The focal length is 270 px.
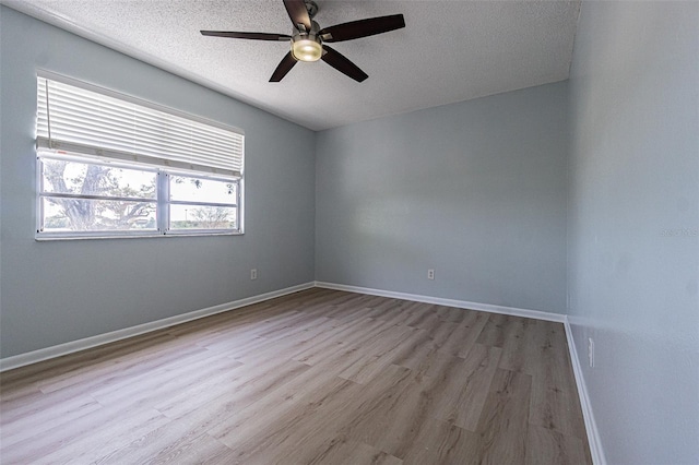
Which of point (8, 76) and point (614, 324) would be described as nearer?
point (614, 324)

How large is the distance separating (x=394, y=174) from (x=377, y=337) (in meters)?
2.41

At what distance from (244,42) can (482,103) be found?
2786mm

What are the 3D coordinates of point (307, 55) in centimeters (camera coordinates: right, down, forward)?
(-31, -132, 205)

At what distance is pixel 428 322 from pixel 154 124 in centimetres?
356

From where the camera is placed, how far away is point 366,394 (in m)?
1.76

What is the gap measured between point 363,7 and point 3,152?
2817 millimetres

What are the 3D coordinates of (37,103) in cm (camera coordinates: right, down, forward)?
(-242, -100, 213)

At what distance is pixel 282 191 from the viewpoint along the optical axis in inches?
166

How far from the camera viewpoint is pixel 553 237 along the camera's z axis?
3064mm

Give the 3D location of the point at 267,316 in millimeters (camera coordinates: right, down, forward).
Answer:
(-976, 989, 3256)

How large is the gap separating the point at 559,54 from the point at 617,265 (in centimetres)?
252

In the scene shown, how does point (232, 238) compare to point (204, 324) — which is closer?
point (204, 324)

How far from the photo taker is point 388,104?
3684mm

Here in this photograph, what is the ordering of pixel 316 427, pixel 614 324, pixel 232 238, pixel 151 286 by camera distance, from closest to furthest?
pixel 614 324
pixel 316 427
pixel 151 286
pixel 232 238

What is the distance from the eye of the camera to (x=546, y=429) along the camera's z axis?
4.77ft

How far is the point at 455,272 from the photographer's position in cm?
361

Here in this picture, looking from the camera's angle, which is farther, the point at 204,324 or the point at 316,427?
the point at 204,324

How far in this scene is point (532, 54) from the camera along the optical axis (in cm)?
256

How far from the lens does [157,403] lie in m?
1.67

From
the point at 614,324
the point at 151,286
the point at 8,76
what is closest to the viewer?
the point at 614,324

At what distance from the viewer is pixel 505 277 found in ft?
10.9

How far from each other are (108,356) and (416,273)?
11.1 ft
